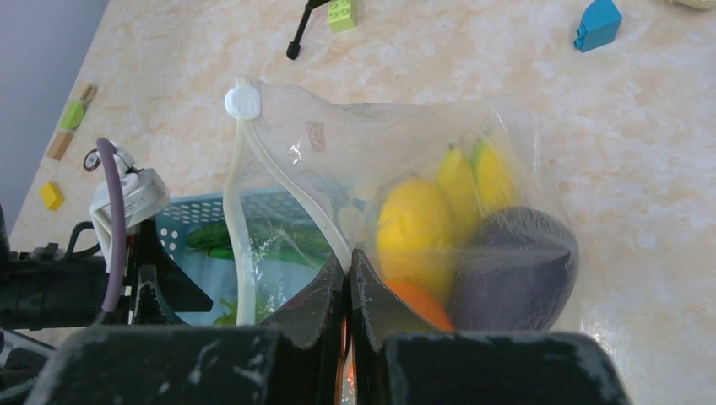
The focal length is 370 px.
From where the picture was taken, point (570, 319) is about 300 mm away.
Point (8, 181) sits 659 mm from the camera.
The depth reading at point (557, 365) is 31 mm.
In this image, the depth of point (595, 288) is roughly 300 mm.
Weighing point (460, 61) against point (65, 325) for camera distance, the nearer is point (65, 325).
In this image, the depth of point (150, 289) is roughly 258 mm.
